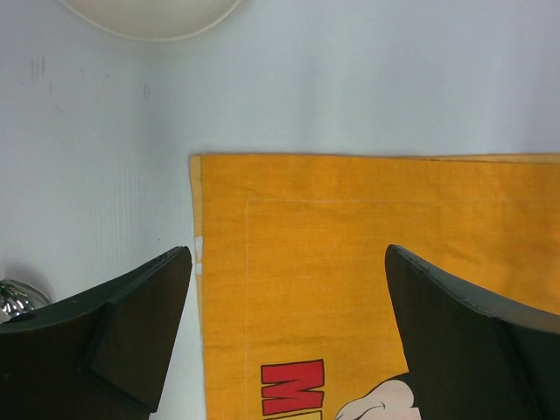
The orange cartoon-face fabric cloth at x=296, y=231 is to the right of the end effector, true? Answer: yes
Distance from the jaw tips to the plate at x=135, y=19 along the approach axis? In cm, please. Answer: approx. 25.0cm
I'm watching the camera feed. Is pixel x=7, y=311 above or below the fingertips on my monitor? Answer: below
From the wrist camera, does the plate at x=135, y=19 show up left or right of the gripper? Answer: left
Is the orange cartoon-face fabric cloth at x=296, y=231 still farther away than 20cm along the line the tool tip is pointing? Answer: no
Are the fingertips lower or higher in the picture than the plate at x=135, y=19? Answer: lower
